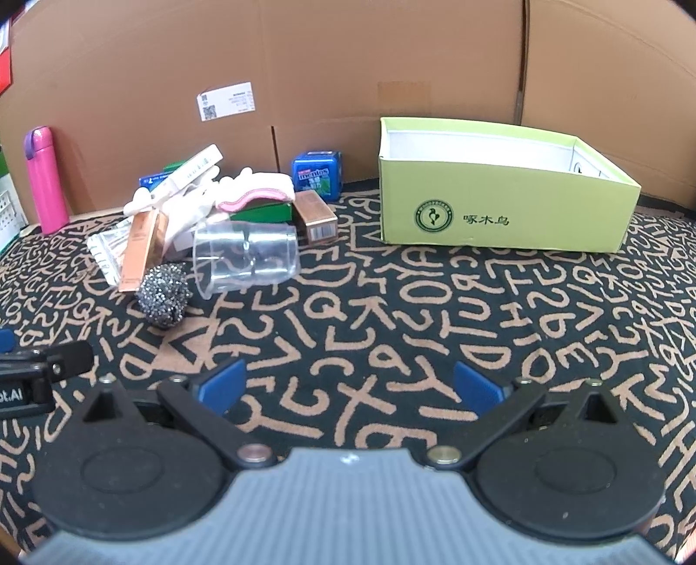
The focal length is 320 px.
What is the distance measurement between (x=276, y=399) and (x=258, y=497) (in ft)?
0.479

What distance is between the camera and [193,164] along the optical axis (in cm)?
28.5

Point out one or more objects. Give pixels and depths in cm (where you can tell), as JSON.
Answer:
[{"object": "clear plastic cup", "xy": [246, 259]}, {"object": "light green box", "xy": [505, 204], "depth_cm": 26.0}, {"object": "blue mint tin", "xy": [318, 174], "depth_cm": 36.5}, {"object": "pink bottle", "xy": [44, 181]}, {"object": "orange carton", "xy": [144, 250], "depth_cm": 25.0}, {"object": "steel wool scourer", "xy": [164, 294], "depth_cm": 20.8}]

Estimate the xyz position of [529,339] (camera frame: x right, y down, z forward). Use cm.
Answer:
(13.1, 4.2, 20.5)

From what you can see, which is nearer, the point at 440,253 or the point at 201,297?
the point at 201,297

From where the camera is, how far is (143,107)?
34.6cm

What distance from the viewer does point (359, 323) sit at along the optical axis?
228 mm

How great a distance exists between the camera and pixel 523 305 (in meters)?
0.231

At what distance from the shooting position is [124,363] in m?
0.198

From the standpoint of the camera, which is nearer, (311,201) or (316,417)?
(316,417)

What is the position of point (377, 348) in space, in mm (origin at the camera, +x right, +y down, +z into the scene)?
(19, 44, 209)

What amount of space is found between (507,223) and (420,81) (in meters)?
0.216

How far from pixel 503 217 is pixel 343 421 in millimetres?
224

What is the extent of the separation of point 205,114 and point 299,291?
0.300m

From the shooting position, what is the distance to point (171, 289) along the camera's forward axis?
0.698 feet

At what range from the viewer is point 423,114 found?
1.215ft

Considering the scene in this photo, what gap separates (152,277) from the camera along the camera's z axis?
8.46 inches
